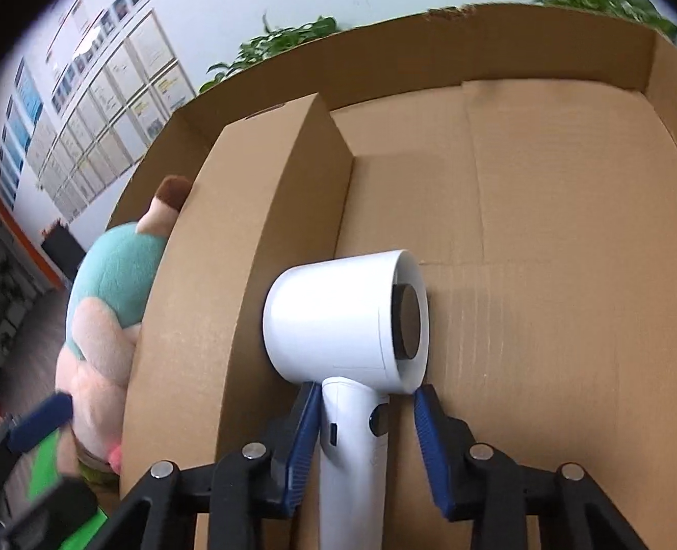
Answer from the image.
> What's the 3D distance the white hair dryer at (334,323) to the surface at (328,202)?
Approx. 9.3cm.
> How much distance separates the camera from the white hair dryer at (334,323)?
Approx. 10.7cm.
> Let me know the depth of the surface at (374,319).
Approx. 10.0cm.
